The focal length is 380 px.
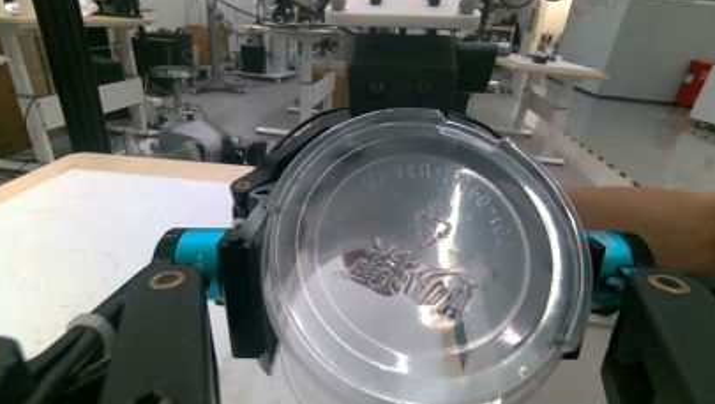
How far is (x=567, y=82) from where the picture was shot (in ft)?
8.977

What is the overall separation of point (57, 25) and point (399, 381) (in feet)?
4.605

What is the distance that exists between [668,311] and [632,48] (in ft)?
19.011

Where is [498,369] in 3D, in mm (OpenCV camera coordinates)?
(29, 34, 77)

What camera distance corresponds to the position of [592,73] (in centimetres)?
264.5

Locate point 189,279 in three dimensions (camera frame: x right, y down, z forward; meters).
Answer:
(-0.030, 0.014, 0.069)

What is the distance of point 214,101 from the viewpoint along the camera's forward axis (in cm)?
350.3

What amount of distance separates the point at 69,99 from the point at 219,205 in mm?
1005

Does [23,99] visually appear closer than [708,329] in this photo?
No

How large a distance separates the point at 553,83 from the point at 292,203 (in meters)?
3.844

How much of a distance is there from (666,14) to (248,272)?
234.36 inches

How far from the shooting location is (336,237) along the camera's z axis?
89 millimetres

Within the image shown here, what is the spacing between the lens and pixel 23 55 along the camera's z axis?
168.8 cm

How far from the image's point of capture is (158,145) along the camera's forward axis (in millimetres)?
2108

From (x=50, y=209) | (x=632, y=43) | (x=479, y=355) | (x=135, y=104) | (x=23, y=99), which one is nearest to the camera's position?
(x=479, y=355)

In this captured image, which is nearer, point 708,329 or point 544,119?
point 708,329

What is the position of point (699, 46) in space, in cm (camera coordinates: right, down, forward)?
(399.7, -181.4, 445.6)

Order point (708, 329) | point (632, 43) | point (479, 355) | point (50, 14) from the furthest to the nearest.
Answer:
point (632, 43) > point (50, 14) > point (479, 355) > point (708, 329)

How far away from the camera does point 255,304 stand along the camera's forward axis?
0.083 m

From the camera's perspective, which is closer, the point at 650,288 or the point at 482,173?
the point at 650,288

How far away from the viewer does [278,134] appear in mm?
2742

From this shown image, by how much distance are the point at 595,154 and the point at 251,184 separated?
3462 millimetres

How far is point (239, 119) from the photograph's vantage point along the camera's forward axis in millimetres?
3056
